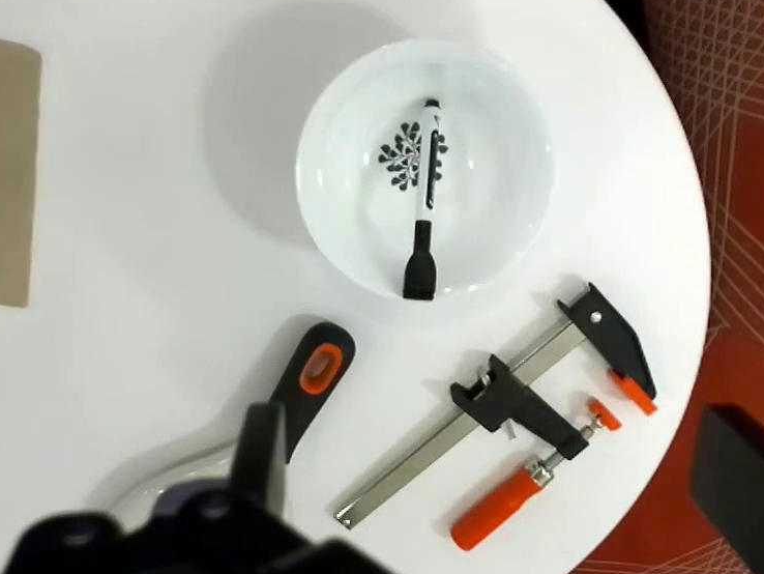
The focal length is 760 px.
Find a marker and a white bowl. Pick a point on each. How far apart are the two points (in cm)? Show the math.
Marker: at (427, 177), depth ≈ 47.7 cm
White bowl: at (504, 197), depth ≈ 48.2 cm
Offset across the image ≈ 5.1 cm
Depth offset = 48.2 - 47.7 = 0.5 cm
Total distance = √(offset across the image² + depth offset²) = √(5.1² + 0.5²) = 5.1 cm
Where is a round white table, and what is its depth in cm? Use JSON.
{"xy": [142, 281], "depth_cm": 50.0}
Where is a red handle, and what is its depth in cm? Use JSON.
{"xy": [499, 510], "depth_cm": 58.0}
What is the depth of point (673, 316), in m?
0.545
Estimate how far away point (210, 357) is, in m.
0.527
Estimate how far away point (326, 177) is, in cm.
46.1
